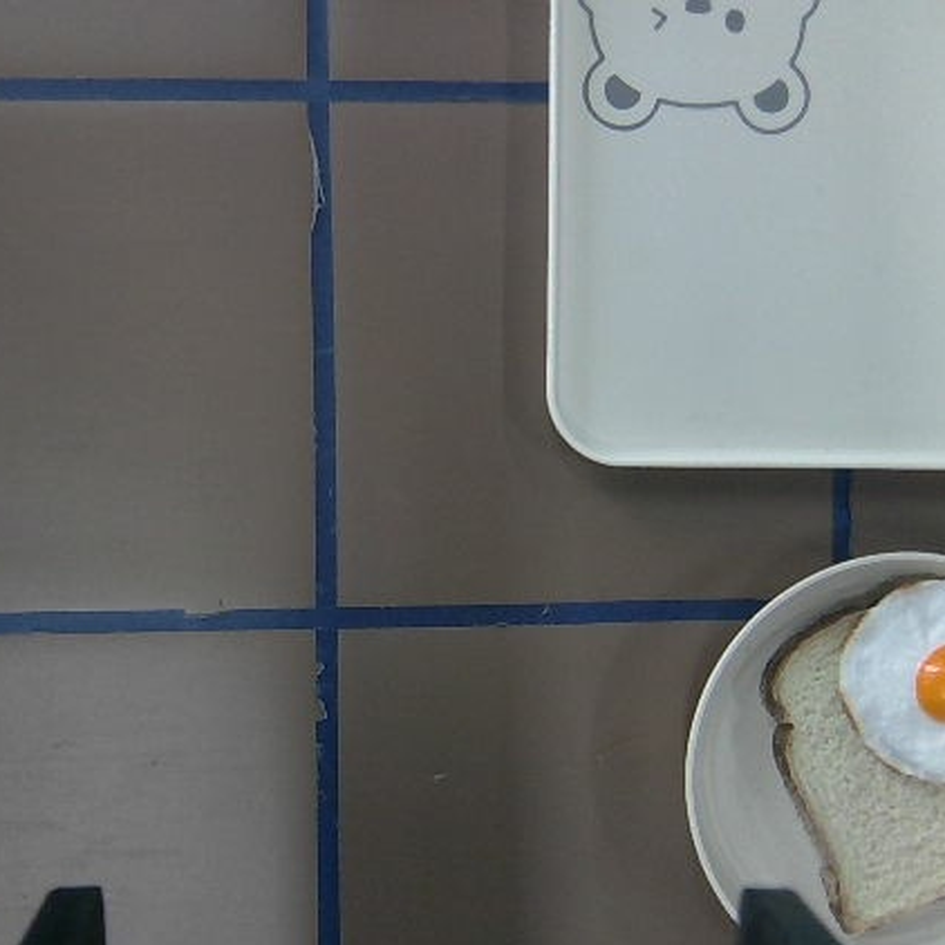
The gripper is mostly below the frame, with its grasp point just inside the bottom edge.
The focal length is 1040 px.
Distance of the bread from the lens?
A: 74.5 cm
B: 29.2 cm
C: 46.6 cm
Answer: C
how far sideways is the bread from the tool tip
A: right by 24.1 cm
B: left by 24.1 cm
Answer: A
